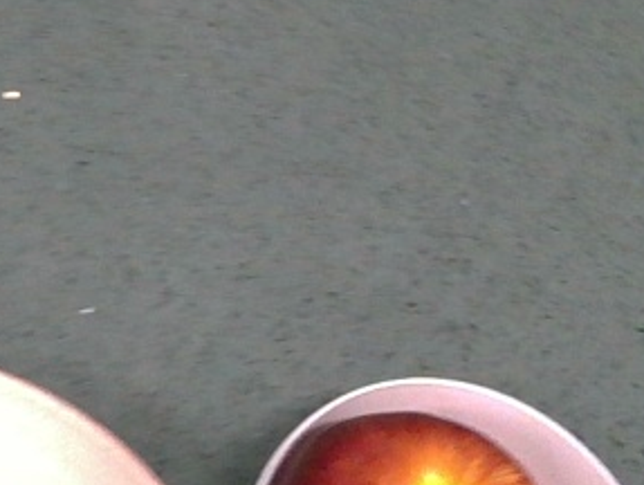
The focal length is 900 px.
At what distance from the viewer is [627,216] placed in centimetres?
41.1

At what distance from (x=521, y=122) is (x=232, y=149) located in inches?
5.51

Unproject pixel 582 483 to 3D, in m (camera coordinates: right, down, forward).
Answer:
(0.078, 0.073, 0.277)

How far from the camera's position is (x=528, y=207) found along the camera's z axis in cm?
40.2

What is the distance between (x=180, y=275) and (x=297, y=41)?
0.147 meters

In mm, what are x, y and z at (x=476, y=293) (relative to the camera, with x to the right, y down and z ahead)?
(61, 21, 367)

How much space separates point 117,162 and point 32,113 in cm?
4.3

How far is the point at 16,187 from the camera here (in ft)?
1.119

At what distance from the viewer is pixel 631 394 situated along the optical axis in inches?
13.98

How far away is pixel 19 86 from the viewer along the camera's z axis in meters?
0.372

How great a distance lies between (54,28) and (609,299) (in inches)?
10.43

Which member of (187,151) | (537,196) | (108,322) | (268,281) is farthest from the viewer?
(537,196)

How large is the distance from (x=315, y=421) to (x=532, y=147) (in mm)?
209

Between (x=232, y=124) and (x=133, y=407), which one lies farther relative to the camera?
(x=232, y=124)

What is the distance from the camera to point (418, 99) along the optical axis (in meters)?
0.425

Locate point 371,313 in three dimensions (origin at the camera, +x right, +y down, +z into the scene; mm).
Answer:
(18, 27, 348)

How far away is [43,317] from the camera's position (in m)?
0.310

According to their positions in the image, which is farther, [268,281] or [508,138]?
[508,138]

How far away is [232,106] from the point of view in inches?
15.54

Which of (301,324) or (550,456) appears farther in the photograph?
(301,324)

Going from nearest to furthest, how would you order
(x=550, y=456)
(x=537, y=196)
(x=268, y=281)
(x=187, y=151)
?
(x=550, y=456)
(x=268, y=281)
(x=187, y=151)
(x=537, y=196)

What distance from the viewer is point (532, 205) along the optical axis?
40.2 cm

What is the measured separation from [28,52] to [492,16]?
23.3 cm
